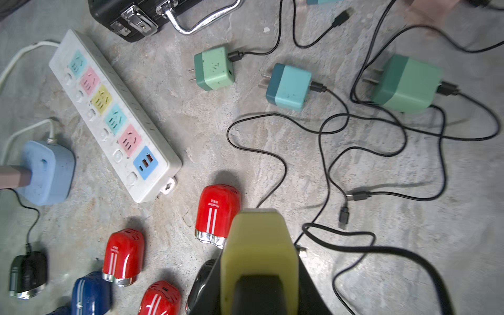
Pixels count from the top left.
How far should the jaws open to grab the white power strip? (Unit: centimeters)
8 cm
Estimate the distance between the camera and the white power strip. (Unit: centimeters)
25 cm
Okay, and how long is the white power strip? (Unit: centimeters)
30 cm
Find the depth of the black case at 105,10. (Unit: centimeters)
24 cm
